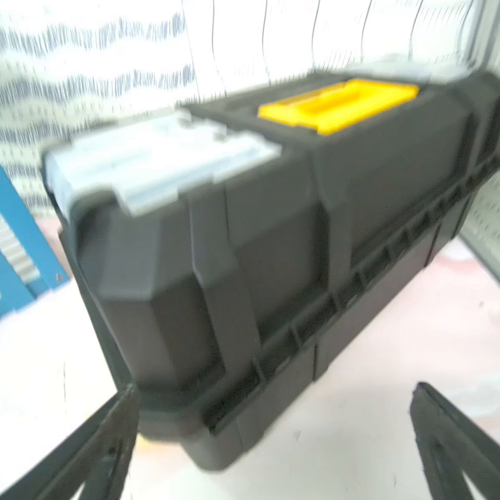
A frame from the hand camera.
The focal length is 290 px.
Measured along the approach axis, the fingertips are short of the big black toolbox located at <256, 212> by 5.2 centimetres.
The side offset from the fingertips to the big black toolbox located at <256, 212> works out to 0.7 centimetres to the left.
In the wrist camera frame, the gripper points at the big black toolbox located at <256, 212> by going up.
